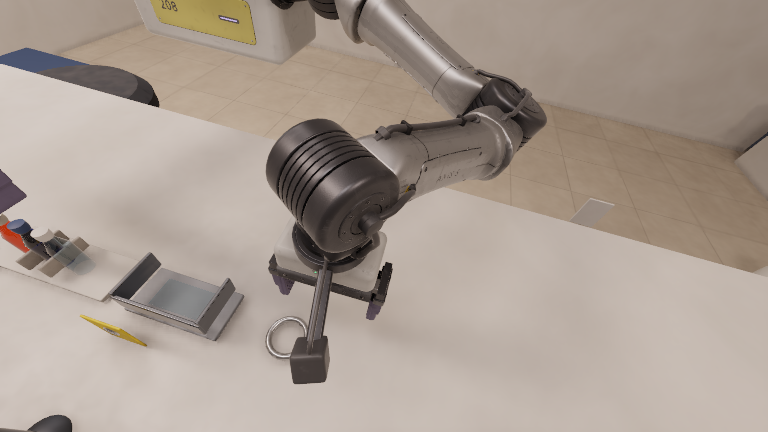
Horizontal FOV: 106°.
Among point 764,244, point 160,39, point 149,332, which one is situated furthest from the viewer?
point 160,39

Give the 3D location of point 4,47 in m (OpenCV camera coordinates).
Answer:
(-2.848, -1.265, 2.190)

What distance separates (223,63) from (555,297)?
3267mm

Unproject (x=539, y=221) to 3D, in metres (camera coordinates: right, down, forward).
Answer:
(0.360, 0.013, 0.675)

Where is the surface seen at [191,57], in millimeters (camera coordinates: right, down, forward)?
(-1809, -1489, 2741)

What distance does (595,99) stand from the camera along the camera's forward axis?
2864mm

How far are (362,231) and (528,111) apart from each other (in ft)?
1.03

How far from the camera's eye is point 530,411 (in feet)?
1.38

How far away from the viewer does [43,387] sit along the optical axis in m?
0.37

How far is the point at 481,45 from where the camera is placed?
9.171ft

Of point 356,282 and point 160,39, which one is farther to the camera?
point 160,39

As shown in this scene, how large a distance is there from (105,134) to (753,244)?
136.47 inches

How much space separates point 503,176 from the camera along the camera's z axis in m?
2.15

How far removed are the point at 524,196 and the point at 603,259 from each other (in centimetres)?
151.4

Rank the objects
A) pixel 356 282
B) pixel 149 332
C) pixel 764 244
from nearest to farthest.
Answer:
1. pixel 356 282
2. pixel 149 332
3. pixel 764 244

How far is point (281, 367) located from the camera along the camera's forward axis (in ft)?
1.38

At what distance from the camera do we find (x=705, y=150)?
2.78 meters

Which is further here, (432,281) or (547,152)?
(547,152)

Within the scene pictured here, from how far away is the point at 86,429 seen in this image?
0.35 m

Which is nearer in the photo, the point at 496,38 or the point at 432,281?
the point at 432,281

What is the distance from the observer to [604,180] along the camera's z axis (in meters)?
2.27

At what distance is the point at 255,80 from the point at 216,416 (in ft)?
9.30

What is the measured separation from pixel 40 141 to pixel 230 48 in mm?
495
